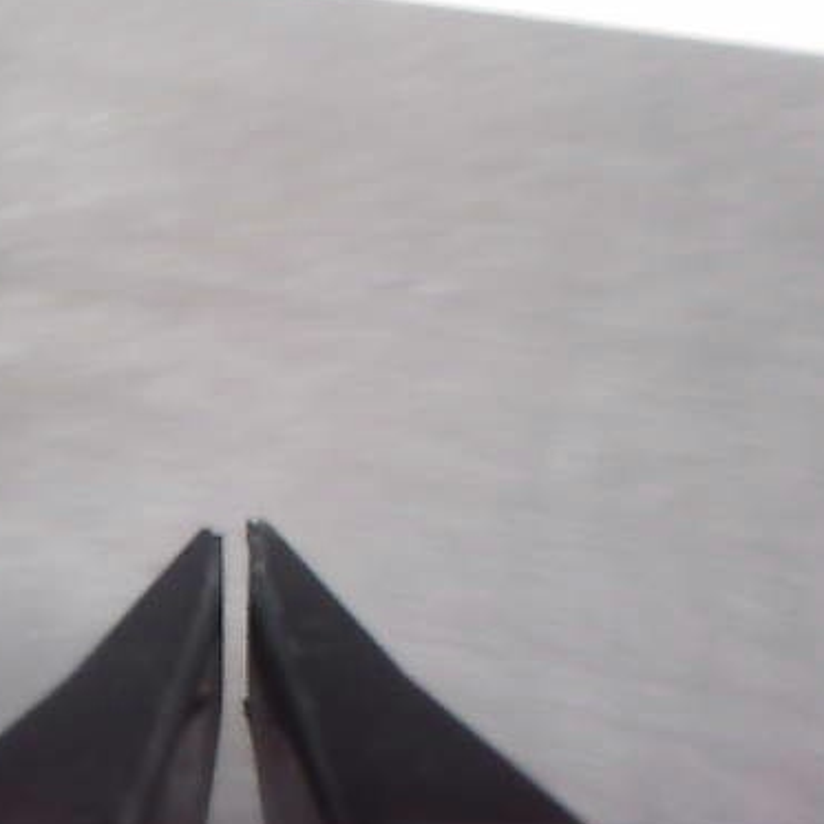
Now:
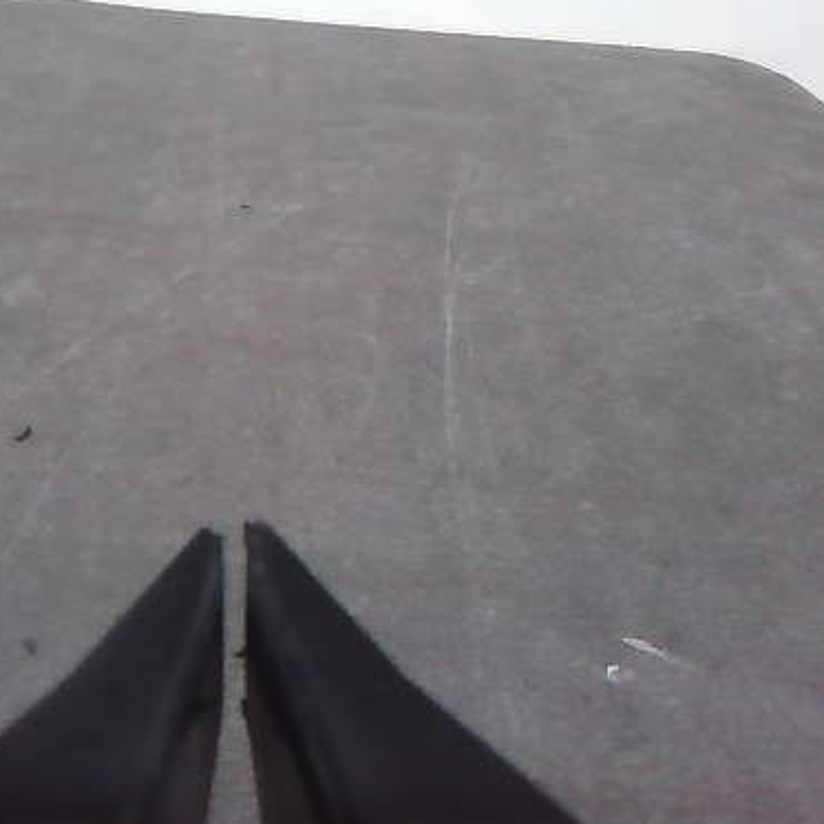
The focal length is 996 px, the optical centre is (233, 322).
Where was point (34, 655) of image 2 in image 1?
hidden
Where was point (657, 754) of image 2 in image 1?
out of view
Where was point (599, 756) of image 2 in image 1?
out of view
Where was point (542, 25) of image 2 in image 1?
[732, 31]
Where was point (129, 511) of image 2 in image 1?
hidden
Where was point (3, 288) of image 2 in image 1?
[166, 382]
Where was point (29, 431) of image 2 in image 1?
hidden
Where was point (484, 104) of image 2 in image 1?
[652, 145]
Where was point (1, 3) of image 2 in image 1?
out of view
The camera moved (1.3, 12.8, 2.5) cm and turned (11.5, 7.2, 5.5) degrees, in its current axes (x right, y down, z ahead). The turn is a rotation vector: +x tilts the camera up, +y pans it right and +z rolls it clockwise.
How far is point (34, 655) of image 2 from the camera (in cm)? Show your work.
In image 1: hidden, so can't triangulate
Depth by eye ≈ 24.5 cm
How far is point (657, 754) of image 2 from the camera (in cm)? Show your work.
In image 1: out of view, so can't triangulate
Depth by eye ≈ 23.7 cm
